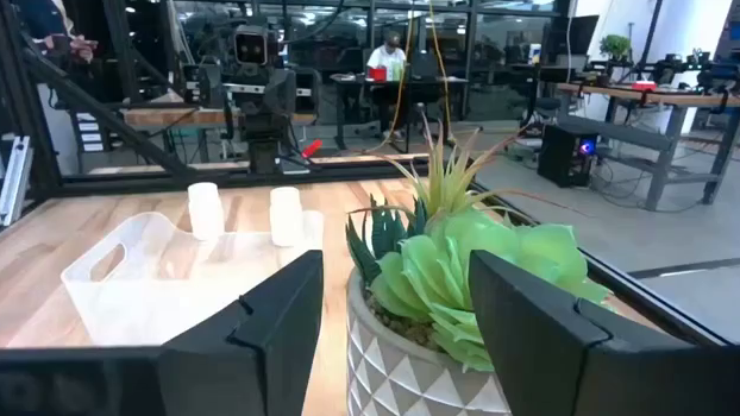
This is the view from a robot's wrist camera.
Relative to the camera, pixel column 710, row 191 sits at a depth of 132in.
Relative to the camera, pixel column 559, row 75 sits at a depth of 148in.
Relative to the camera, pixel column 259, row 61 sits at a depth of 21in.
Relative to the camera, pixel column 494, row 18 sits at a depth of 164in.
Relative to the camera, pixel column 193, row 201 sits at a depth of 20in.
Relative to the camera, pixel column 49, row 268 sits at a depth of 18in.
